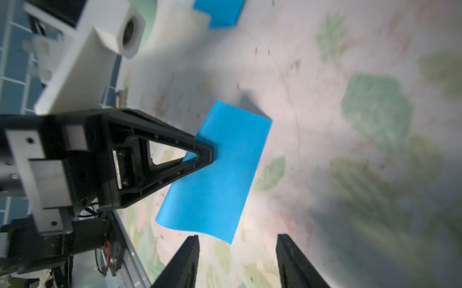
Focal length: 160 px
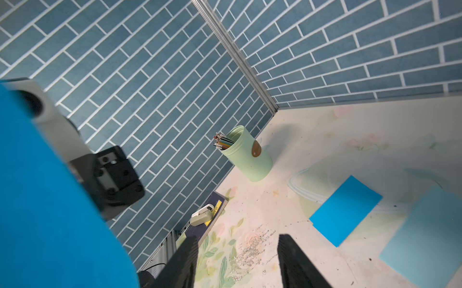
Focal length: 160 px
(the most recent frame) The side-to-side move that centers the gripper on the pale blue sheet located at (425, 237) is 27.2 centimetres right.
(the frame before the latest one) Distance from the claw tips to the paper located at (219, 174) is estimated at 5.8 centimetres.
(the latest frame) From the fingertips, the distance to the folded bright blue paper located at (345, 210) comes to 30.5 centimetres.
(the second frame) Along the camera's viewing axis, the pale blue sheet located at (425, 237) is 22.9 centimetres out.
